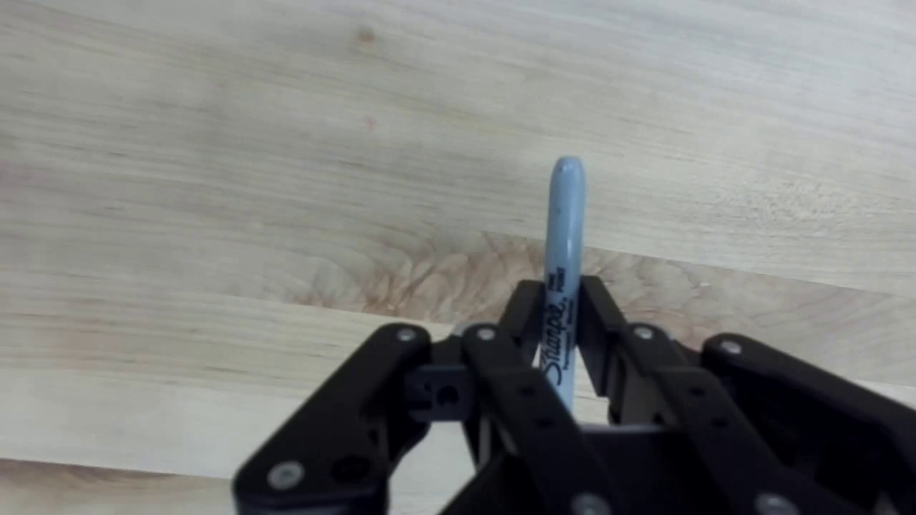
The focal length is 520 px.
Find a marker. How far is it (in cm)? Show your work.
Position in the image: (565, 208)
Edge pixels: (543, 282), (580, 284)
Span in the image = sqrt((580 - 543)**2 + (284 - 282)**2) = 37 px
Physical span ~ 1.1 cm
Distance from the camera = focal length * physical span / span in the image = 520 * 1.1 / 37 = 15.5 cm
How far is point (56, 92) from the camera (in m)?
0.190
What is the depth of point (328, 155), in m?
0.204
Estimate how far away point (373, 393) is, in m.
0.103
